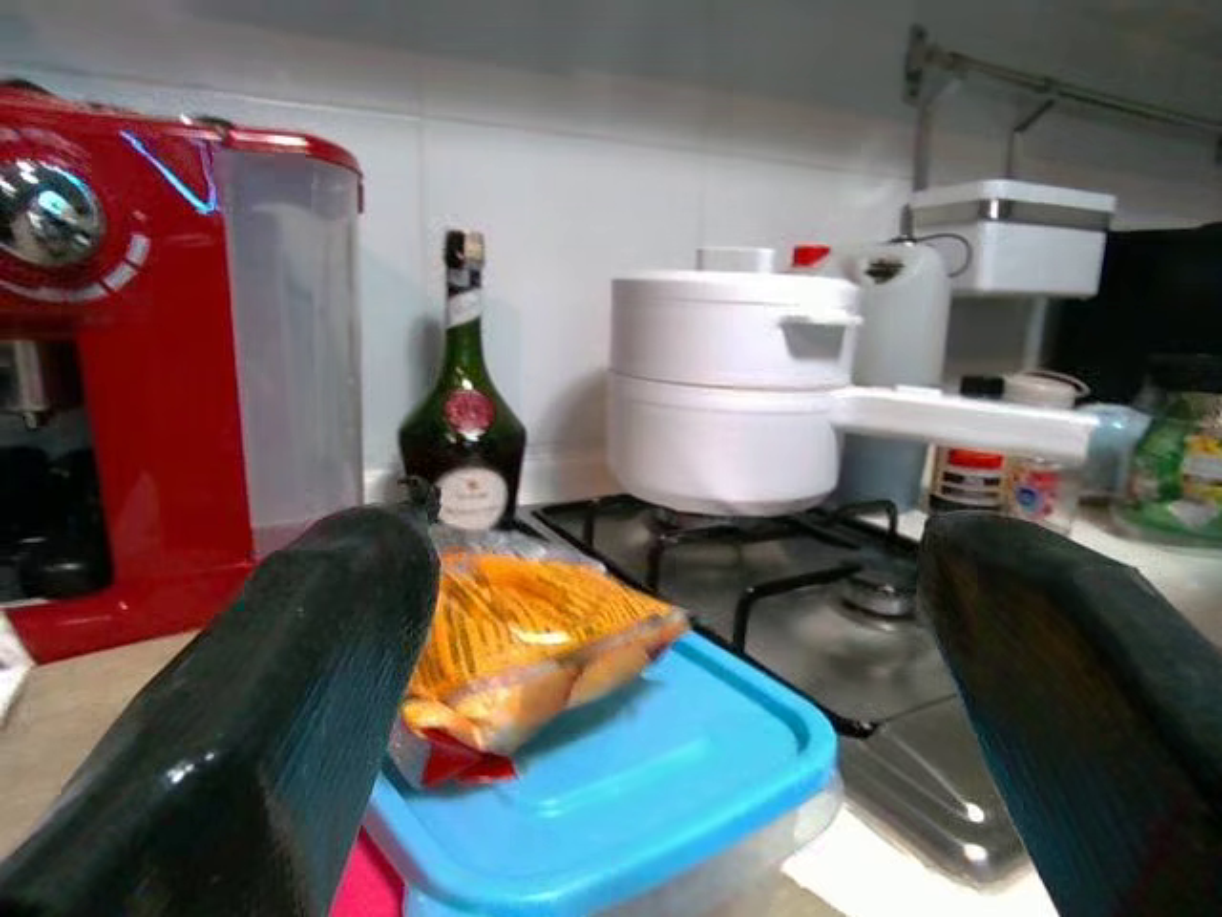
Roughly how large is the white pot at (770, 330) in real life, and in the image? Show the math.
Physical size ≈ 17.5 cm
Endpoints: (614, 324), (856, 334)
Apparent size = √((856 - 614)² + (334 - 324)²) = 242 px
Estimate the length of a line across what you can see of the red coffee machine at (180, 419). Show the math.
Physical size ≈ 25.5 cm
Endpoints: (180, 123), (180, 629)
Apparent size = 629 - 123 = 506 px
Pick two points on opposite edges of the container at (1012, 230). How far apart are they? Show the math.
Physical size ≈ 11.9 cm
Endpoints: (1011, 295), (1014, 181)
Apparent size = √((1014 - 1011)² + (295 - 181)²) = 114 px
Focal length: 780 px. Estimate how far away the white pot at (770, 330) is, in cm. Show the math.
Distance from the camera = focal length · physical size / apparent size = 780 · 17.5 / 242 = 56.4 cm
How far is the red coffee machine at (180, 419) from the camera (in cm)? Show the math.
Distance from the camera = focal length · physical size / apparent size = 780 · 25.5 / 506 = 39.3 cm
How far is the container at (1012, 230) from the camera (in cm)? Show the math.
Distance from the camera = focal length · physical size / apparent size = 780 · 11.9 / 114 = 81.4 cm
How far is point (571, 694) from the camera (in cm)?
21.5
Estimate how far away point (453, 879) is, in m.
0.170
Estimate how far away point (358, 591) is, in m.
0.074
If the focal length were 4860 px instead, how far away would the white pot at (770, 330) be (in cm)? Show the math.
Distance from the camera = focal length · physical size / apparent size = 4860 · 17.5 / 242 = 351.4 cm
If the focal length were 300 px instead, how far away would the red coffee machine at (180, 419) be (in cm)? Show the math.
Distance from the camera = focal length · physical size / apparent size = 300 · 25.5 / 506 = 15.1 cm
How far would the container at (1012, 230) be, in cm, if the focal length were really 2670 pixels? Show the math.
Distance from the camera = focal length · physical size / apparent size = 2670 · 11.9 / 114 = 278.7 cm
